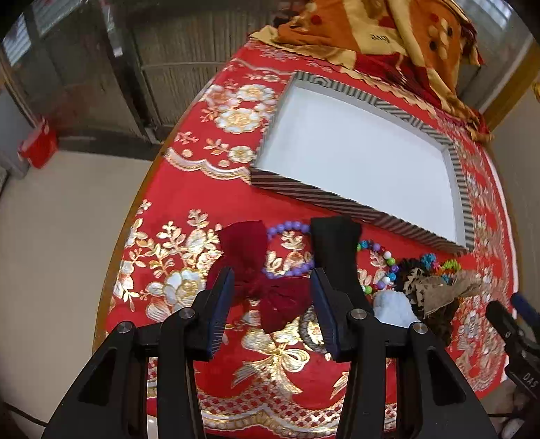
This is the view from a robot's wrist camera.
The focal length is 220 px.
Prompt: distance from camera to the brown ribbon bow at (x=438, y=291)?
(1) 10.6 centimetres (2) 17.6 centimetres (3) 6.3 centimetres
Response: 2

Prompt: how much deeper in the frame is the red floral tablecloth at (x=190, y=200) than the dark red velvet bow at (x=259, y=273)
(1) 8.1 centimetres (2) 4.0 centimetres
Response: 2

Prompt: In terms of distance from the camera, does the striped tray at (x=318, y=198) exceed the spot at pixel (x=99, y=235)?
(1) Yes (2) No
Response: 2

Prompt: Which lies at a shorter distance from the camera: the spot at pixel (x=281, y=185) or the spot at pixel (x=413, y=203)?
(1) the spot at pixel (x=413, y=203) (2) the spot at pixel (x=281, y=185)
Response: 2

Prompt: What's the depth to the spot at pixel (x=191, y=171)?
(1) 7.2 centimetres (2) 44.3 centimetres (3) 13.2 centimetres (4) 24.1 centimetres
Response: 4

